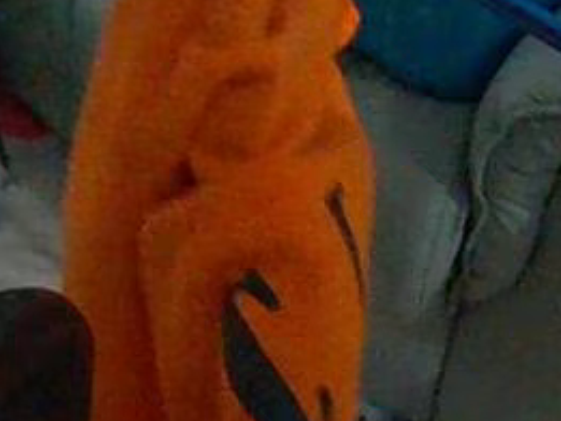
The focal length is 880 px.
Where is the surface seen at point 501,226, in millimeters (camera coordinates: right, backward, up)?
(170, -663, -13)

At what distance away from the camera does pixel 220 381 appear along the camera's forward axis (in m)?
0.114

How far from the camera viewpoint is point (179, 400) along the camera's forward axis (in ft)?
0.389

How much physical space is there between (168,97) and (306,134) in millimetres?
20

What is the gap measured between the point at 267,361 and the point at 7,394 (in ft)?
0.141

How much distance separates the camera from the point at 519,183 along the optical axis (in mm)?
629

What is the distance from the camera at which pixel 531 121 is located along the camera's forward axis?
587 millimetres

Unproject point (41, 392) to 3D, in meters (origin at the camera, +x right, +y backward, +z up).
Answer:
(-0.023, -0.084, -0.018)

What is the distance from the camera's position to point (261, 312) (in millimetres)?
114

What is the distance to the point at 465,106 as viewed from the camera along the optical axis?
67.7 centimetres

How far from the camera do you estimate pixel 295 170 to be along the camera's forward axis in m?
0.123

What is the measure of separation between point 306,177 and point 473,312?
0.667 m

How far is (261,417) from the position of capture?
111mm

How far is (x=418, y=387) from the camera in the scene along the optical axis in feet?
2.821

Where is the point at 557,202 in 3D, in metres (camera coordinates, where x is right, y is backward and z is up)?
(0.205, -0.639, 0.005)
